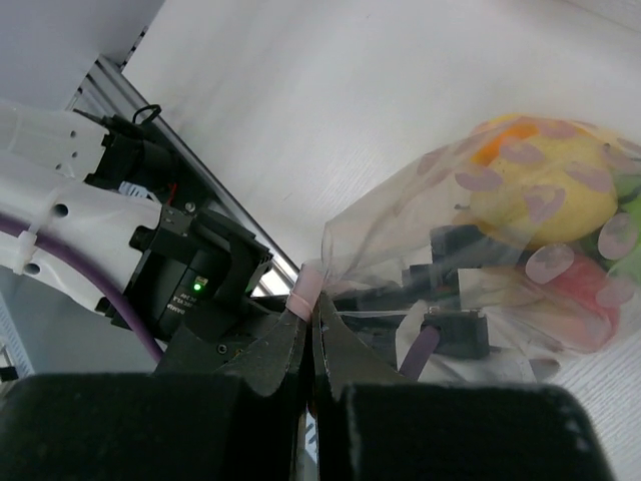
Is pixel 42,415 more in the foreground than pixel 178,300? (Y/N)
Y
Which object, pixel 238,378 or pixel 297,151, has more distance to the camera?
pixel 297,151
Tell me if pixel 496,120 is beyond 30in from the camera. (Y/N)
N
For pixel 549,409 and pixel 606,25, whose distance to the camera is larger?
pixel 606,25
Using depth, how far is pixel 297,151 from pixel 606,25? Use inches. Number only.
12.6
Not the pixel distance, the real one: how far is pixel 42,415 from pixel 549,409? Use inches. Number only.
1.6
